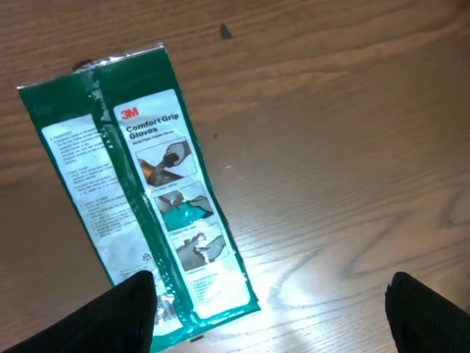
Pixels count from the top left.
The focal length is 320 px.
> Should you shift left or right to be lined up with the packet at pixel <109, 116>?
Left
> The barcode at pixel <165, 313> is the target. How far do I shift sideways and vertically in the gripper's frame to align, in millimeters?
Left 111mm; down 209mm
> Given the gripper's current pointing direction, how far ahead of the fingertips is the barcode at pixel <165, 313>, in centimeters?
16.9cm
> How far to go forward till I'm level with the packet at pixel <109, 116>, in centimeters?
22.7cm
